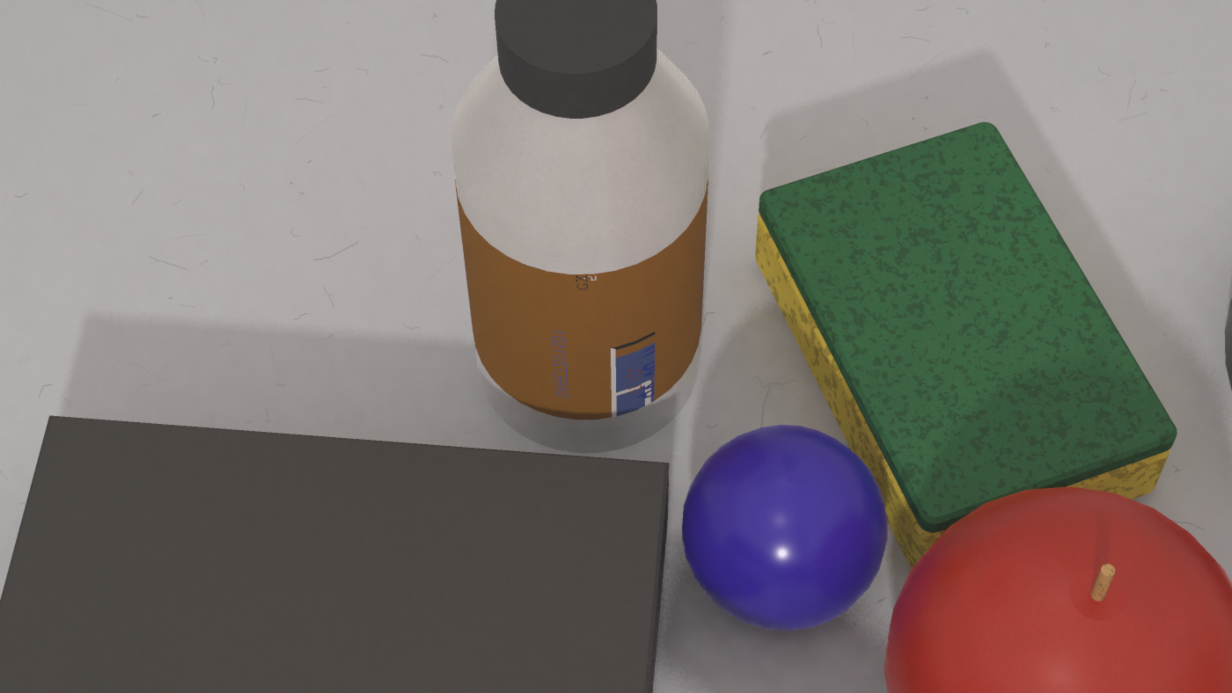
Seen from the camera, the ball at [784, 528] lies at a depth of 43.4 cm.
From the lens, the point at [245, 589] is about 43.9 cm away.
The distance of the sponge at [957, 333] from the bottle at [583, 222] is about 10.1 cm.
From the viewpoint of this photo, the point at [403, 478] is 45.2 cm away.
